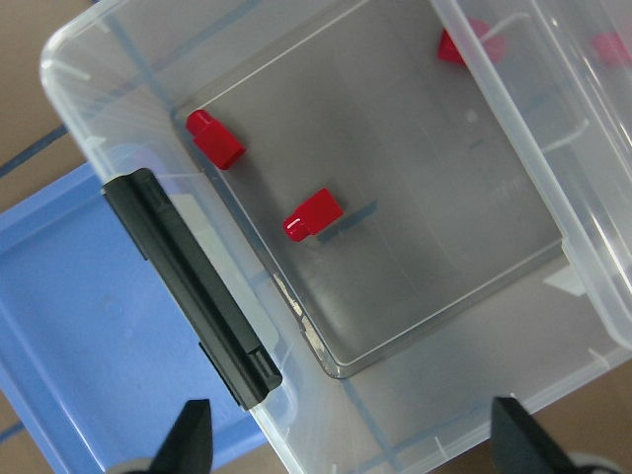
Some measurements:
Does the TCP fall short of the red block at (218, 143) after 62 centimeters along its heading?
No

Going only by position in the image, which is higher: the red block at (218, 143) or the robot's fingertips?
The red block at (218, 143)

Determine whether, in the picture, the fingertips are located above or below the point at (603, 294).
Below

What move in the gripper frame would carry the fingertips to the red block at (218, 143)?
10.8 centimeters to the left, 11.9 centimeters up, 28.9 centimeters forward

